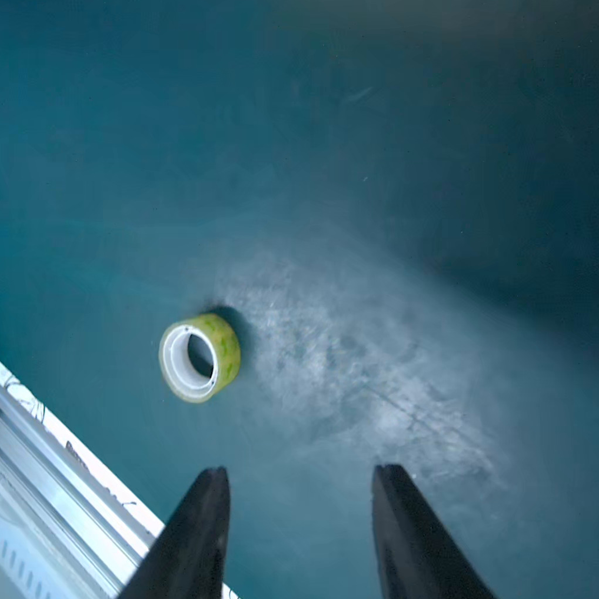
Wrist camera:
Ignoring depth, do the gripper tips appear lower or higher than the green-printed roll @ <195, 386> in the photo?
lower
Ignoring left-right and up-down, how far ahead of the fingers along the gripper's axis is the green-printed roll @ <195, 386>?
approx. 10.1 centimeters
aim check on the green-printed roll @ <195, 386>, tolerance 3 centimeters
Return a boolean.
false
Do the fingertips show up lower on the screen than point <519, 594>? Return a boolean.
false
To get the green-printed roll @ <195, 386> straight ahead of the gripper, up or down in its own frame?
down
